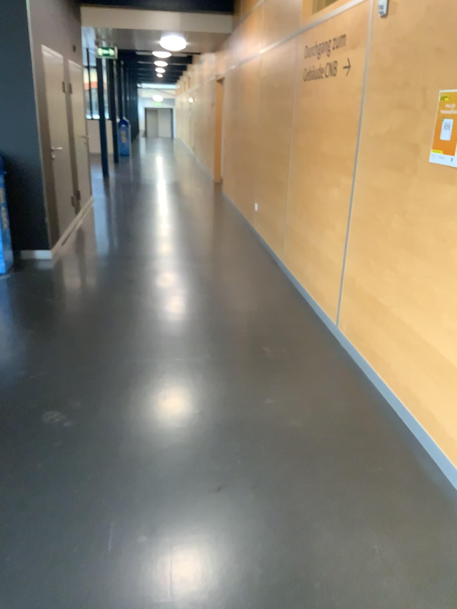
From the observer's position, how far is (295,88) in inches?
190

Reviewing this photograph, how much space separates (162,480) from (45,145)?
3.66 meters

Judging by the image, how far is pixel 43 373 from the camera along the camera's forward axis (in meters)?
2.90

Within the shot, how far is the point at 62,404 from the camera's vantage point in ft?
8.56

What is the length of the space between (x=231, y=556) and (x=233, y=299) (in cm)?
257

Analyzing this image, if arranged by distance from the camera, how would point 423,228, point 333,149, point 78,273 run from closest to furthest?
point 423,228
point 333,149
point 78,273

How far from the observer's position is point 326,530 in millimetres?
1864

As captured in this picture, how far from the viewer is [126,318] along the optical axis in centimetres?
369

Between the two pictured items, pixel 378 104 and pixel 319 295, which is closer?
pixel 378 104

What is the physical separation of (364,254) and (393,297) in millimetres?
442

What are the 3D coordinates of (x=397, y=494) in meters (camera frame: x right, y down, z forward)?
(0.68, 0.79, 2.06)

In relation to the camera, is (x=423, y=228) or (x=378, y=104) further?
(x=378, y=104)

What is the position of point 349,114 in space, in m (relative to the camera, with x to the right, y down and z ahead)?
(0.75, -1.13, 3.14)

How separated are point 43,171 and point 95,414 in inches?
114

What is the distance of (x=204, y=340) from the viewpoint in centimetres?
341

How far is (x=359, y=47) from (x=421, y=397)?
78.7 inches

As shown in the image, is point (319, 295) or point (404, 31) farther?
point (319, 295)

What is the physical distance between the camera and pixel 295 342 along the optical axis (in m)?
3.42

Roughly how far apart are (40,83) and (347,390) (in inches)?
147

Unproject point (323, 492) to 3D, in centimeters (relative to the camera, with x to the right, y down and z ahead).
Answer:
(39, 78, 205)

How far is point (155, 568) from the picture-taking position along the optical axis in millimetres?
1688

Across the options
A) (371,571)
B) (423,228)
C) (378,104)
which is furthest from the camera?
(378,104)

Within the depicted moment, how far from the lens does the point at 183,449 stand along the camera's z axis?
2.29 m
